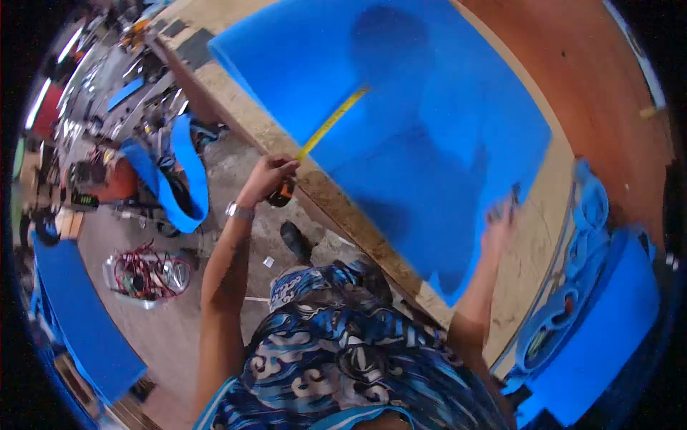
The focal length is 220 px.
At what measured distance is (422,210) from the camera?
0.511 m

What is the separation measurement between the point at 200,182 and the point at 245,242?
117.8cm

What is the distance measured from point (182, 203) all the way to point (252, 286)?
0.713 m

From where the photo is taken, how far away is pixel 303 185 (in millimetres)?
508

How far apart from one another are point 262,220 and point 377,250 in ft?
3.482

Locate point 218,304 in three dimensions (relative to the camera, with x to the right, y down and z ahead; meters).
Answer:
(-0.196, 0.138, 0.271)

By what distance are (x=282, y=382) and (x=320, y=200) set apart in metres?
0.395

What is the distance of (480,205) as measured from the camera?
525 millimetres

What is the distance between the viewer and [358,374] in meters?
0.187

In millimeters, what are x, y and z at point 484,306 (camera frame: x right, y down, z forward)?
(282, 191, 357)

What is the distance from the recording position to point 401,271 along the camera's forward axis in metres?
0.526

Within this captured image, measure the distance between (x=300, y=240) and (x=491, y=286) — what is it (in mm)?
1084

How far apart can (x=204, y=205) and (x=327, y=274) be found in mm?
1078

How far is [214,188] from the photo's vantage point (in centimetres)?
125.5

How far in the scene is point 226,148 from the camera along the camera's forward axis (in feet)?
4.149

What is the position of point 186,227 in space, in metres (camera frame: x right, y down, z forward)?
(-0.986, 0.082, 1.085)

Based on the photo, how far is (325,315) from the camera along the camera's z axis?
0.303m

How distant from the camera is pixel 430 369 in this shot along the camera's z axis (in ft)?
0.630
